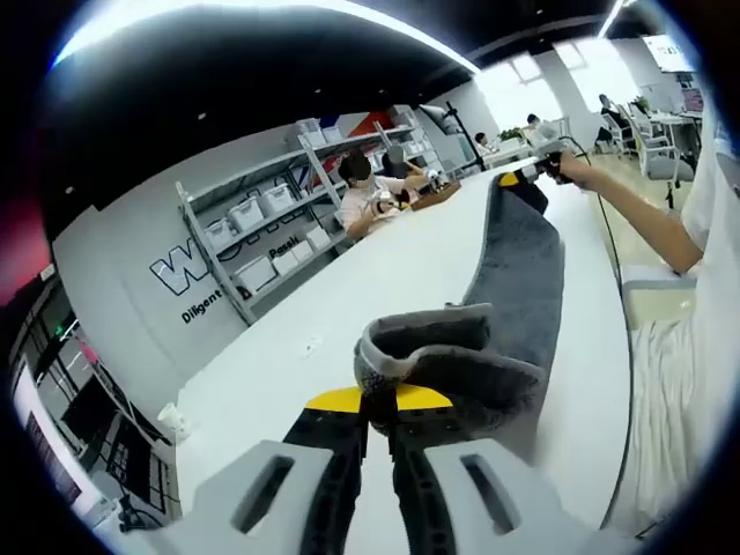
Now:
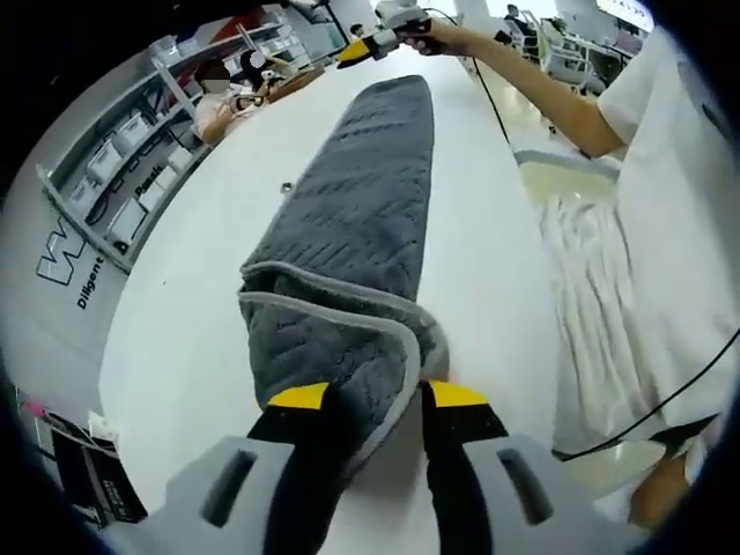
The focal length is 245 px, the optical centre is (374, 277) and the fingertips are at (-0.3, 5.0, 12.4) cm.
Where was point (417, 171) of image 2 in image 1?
[553, 307]
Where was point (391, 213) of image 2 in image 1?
[533, 341]
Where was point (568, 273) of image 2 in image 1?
[647, 386]
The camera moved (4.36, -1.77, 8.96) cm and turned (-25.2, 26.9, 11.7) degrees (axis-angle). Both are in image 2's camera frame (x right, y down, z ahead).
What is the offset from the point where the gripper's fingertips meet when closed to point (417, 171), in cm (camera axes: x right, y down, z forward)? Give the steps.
In image 1: (553, 307)
Lens distortion: too large to triangulate
Depth ≈ 23.8 cm
Right of the camera ≈ 4.6 cm
Down from the camera ≈ -11.1 cm
Offset = (right, down, depth) - fingertips = (4.6, -11.1, 23.8) - (-0.3, 5.0, 12.4) = (4.9, -16.1, 11.4) cm
Would closing now pinch that exact spot? no
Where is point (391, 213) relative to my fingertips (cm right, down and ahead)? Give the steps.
In image 1: (533, 341)
Lens distortion: too large to triangulate
Depth ≈ 21.3 cm
Right of the camera = (x - centre x) * depth / focal length = (391 - 374) * 21.3 / 245 = 1.5 cm
Down from the camera = (y - centre y) * depth / focal length = (213 - 277) * 21.3 / 245 = -5.6 cm
Offset = (right, down, depth) - fingertips = (1.5, -5.6, 21.3) - (-0.3, 5.0, 12.4) = (1.8, -10.6, 8.9) cm
Would closing now pinch that exact spot? no
